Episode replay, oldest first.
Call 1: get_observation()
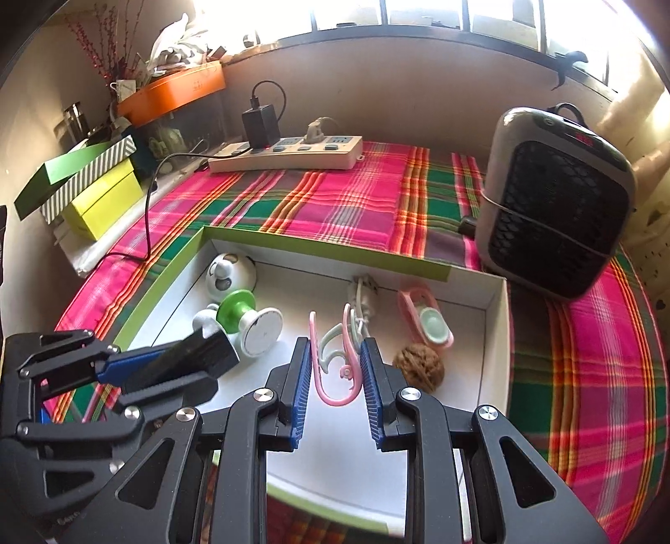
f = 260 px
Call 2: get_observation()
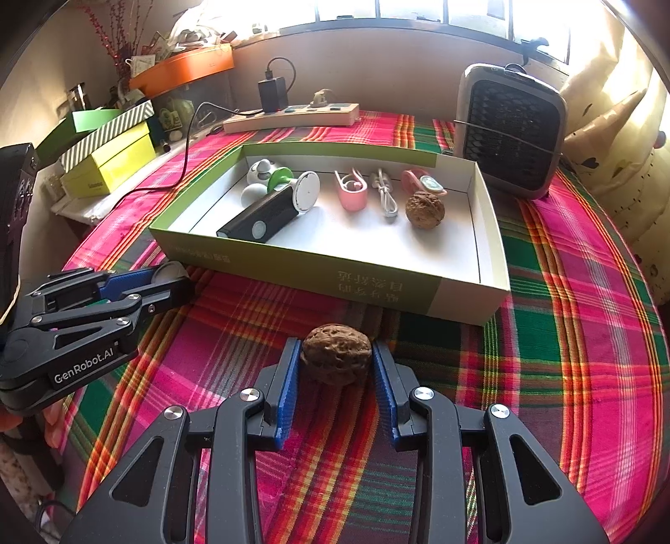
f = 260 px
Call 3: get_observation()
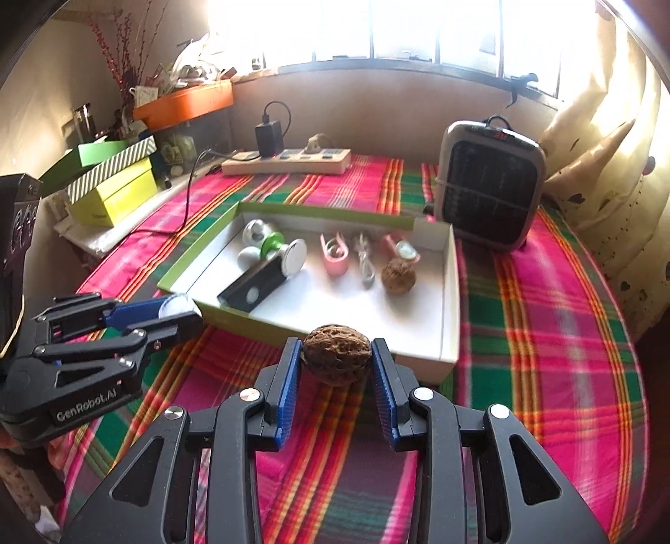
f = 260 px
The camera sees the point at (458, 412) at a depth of 3 inches.
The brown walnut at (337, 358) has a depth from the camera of 4 inches.
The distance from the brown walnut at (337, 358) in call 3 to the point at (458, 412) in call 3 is 2 inches.
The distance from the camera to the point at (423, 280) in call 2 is 5 inches.
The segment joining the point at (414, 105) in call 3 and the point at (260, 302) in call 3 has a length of 19 inches.
